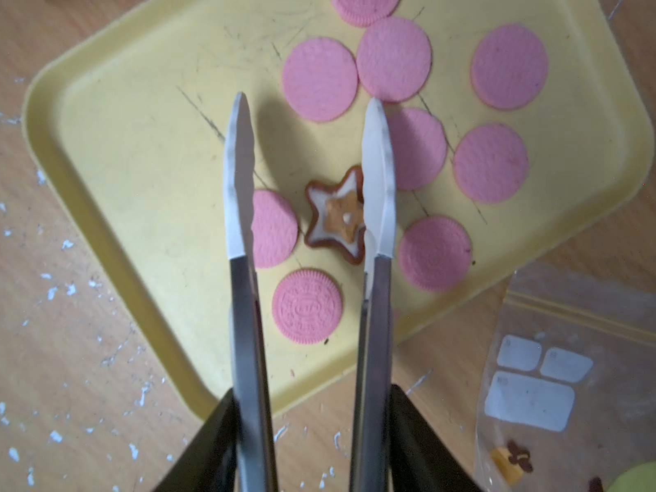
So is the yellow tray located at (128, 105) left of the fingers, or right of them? That's left.
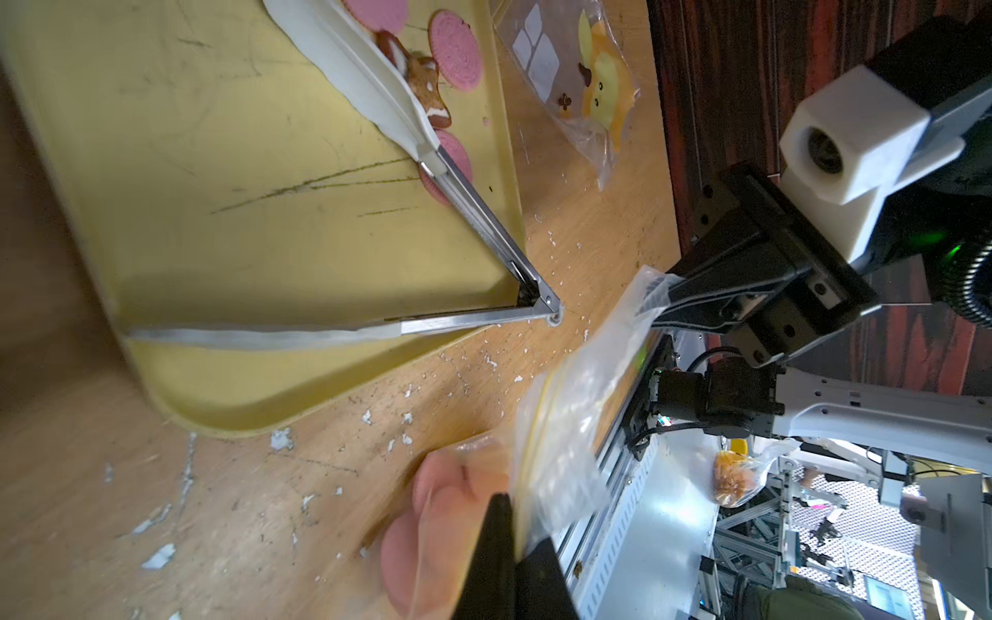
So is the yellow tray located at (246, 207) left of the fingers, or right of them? That's left.
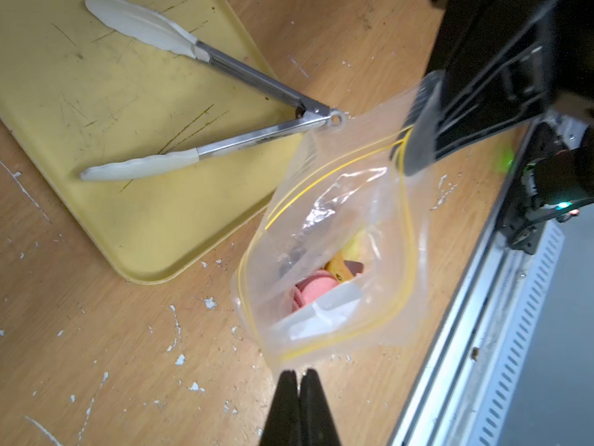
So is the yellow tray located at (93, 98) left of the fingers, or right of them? That's left.
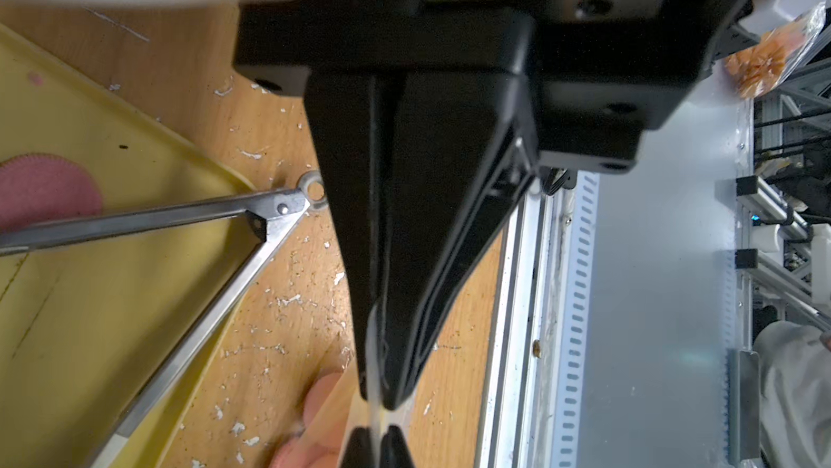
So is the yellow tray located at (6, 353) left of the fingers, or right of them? That's left.
